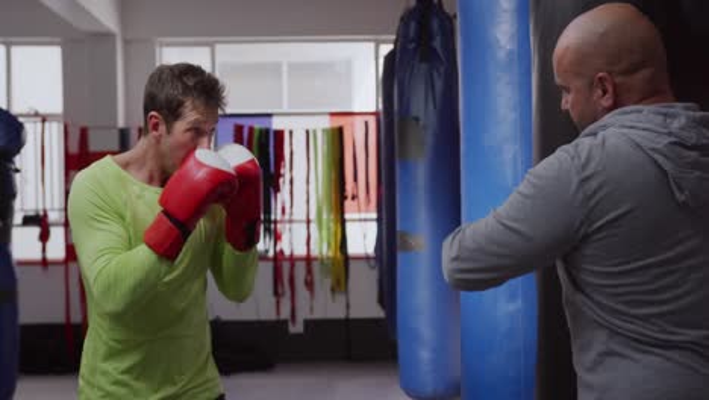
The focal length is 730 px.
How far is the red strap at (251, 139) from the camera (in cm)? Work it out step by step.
Opposite edges: (253, 125), (250, 151)
Real span ≈ 19.6 cm
Span in pixels = sqrt((253 - 250)^2 + (151 - 125)^2) = 26 px
Distance = focal length * real span / span in pixels = 730 * 19.6 / 26 = 550.3 cm
